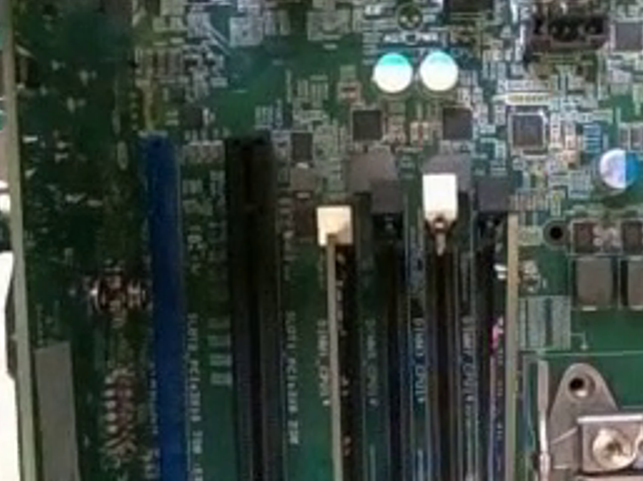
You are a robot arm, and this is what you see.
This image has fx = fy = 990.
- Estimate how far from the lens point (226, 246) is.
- 8.3 in
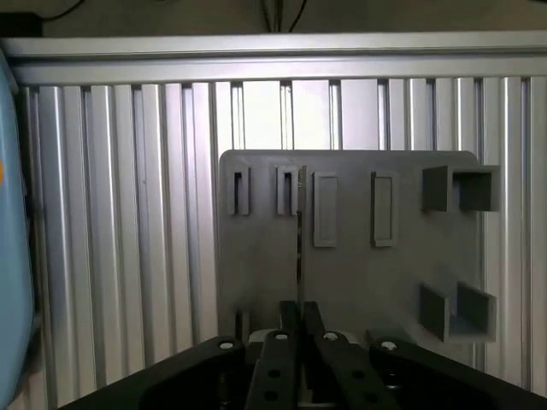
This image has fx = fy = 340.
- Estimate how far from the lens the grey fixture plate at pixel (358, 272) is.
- 10.6 in
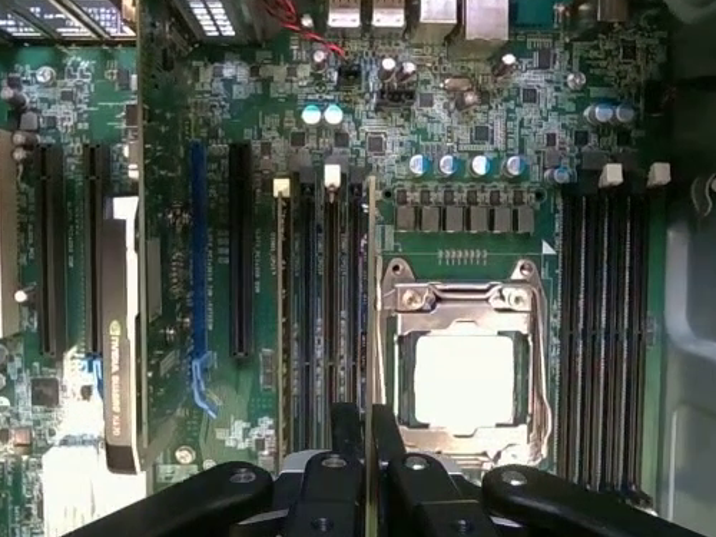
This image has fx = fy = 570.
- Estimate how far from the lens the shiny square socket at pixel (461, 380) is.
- 9.7 in
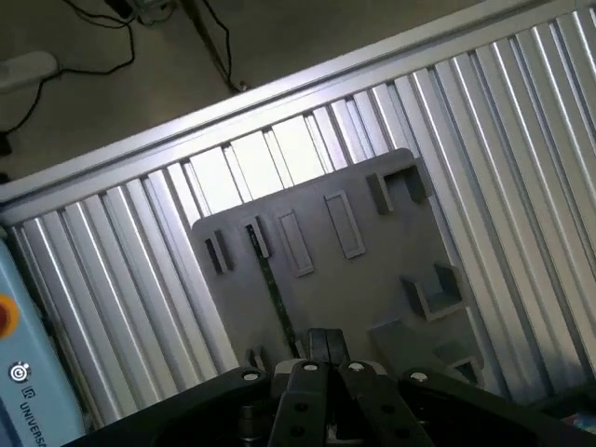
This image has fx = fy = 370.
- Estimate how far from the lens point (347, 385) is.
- 3.9 in
